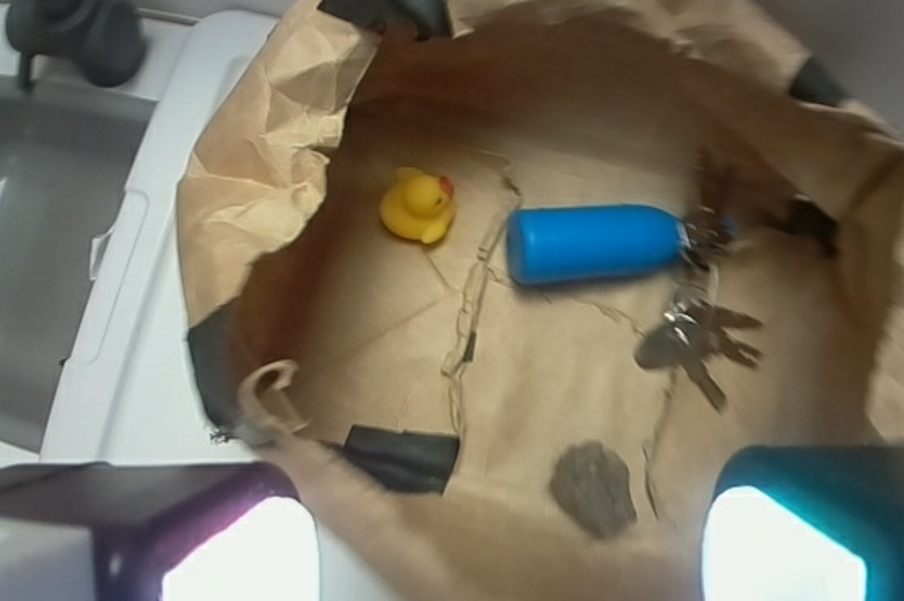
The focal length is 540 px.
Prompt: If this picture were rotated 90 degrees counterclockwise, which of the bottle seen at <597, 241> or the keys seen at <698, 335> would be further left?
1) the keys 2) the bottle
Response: 2) the bottle

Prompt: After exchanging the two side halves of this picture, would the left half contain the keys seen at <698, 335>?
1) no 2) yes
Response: 2) yes

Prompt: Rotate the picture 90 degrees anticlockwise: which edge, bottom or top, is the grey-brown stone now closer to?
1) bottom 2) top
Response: 2) top

